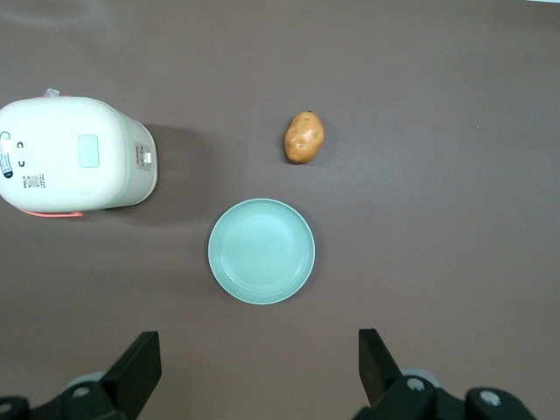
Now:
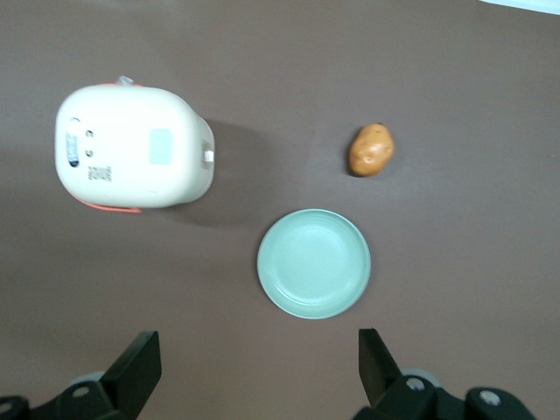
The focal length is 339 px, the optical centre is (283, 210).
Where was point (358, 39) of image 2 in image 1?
[283, 34]
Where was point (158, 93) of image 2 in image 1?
[84, 102]
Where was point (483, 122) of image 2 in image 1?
[410, 101]
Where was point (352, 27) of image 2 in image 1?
[276, 23]
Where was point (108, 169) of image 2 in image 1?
[41, 176]
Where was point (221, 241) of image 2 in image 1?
[173, 239]
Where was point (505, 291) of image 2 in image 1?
[449, 260]
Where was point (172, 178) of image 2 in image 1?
[103, 180]
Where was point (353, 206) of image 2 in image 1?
[295, 193]
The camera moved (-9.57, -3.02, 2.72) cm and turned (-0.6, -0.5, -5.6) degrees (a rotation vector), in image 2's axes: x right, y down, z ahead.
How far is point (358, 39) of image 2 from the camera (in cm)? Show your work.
In image 1: (283, 34)
Lens distortion: small
Corrected for the turn = (283, 34) rotated by (0.6, 0.5, 5.6) degrees = (303, 30)
Disparity in x = 303 − 358 = -55 px
Pixels from centre = 303 − 283 = 20 px
Depth = (focal length × move right − pixels from centre × move ahead) ÷ disparity = (339 × (-9.57) − 20 × 2.72) ÷ (-55) = (-3244.23 − 54.4) ÷ (-55) = -3298.63 ÷ (-55) = 60.0 cm
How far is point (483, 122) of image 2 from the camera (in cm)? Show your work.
In image 1: (410, 101)
Lens distortion: small
Corrected for the turn = (410, 101) rotated by (0.6, 0.5, 5.6) degrees = (424, 110)
Disparity in x = 424 − 483 = -59 px
Pixels from centre = 424 − 283 = 141 px
Depth = (focal length × move right − pixels from centre × move ahead) ÷ disparity = (339 × (-9.57) − 141 × 2.72) ÷ (-59) = (-3244.23 − 383.52) ÷ (-59) = -3627.75 ÷ (-59) = 61.5 cm
